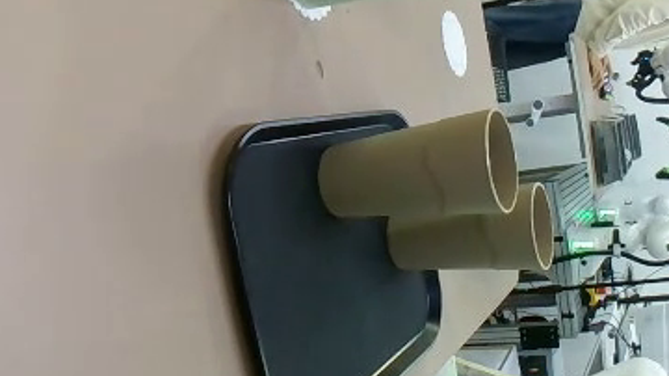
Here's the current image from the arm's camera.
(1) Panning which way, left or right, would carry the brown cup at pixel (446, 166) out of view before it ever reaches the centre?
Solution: Left.
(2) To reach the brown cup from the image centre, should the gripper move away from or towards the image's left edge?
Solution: Away from.
